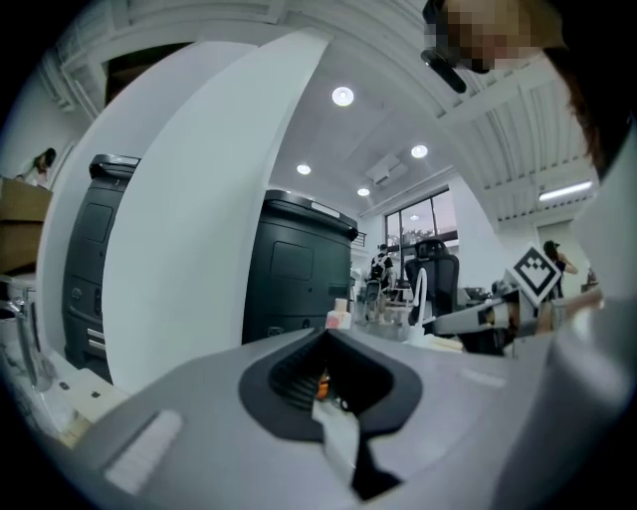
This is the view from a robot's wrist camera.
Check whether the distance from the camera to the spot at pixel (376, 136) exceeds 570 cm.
No

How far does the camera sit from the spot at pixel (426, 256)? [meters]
Approx. 1.104 m

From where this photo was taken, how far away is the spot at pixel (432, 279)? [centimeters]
Approx. 105.9 cm

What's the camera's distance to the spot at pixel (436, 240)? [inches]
Approx. 42.6 in

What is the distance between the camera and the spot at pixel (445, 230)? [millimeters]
Approx. 4495 mm

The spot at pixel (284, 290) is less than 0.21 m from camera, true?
No

